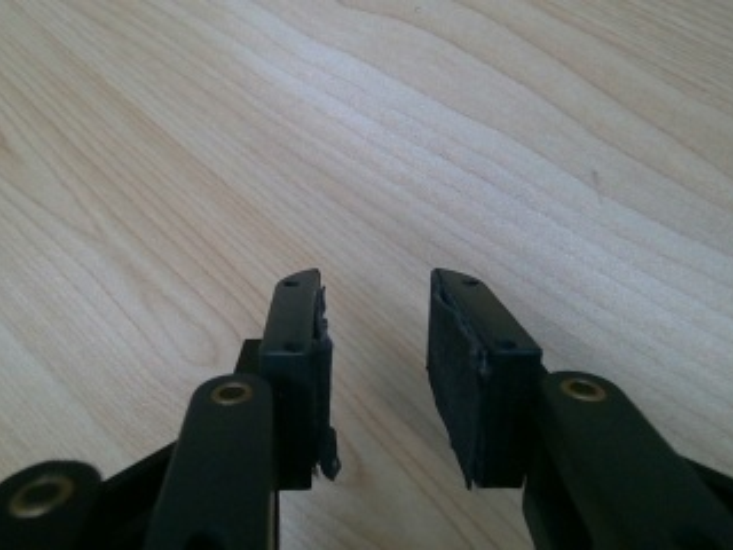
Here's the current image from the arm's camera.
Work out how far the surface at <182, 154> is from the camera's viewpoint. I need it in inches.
Looks like 5.9 inches.
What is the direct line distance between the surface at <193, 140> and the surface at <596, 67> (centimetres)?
Close to 12.3 centimetres.
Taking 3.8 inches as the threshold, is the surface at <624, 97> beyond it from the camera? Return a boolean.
true
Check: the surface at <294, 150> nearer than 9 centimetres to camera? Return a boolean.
false
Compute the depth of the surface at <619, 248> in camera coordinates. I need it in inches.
The camera is 5.4 inches from the surface at <619, 248>.
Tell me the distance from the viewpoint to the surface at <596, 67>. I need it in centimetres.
I'd say 15.0 centimetres.
